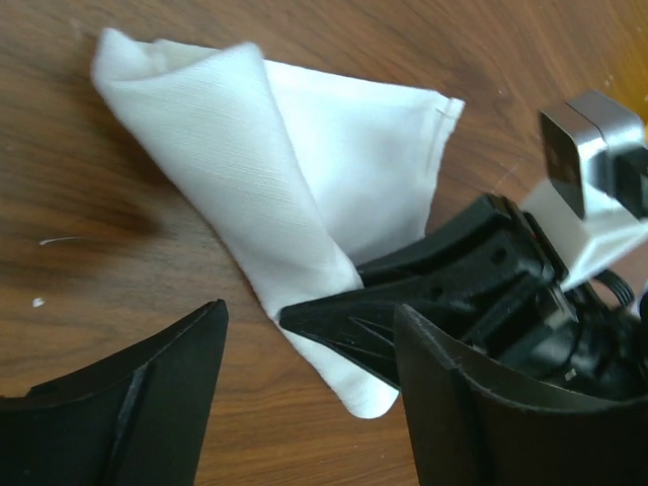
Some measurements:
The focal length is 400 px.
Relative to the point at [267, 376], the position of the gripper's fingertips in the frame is higher.
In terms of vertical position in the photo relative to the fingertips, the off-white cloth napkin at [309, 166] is further up.
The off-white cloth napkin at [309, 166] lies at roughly 20 centimeters from the camera.
